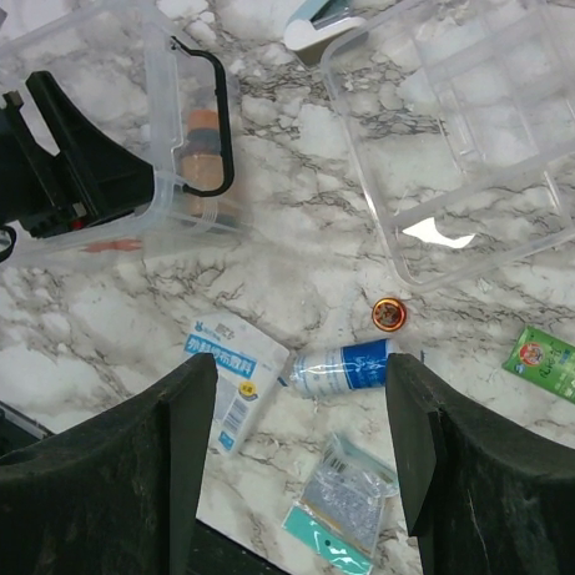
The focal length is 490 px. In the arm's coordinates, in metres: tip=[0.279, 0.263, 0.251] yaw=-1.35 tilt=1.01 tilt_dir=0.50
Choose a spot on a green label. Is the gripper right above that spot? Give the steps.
Green label: pixel (549, 362)
Going straight down, the gripper lands at: (433, 347)
Offset right in the picture ≈ 0.078 m
Offset up in the picture ≈ -0.009 m
Picture right, in the arm's axes = (cos(yaw), sin(yaw)) = (cos(-1.35), sin(-1.35)) = (0.219, -0.976)
Picture up, in the arm's axes = (-sin(yaw), cos(yaw)) = (0.976, 0.219)
Move = offset right × picture right + offset up × picture up = 0.078 × (0.219, -0.976) + (-0.009) × (0.976, 0.219) = (0.008, -0.078) m
Target = tip + move = (0.279, 0.263) + (0.008, -0.078) = (0.287, 0.185) m
Length of the move = √(0.008² + (-0.078)²) = 0.078 m
Lined up (within 0.02 m)? 0.078 ≥ 0.02, so no
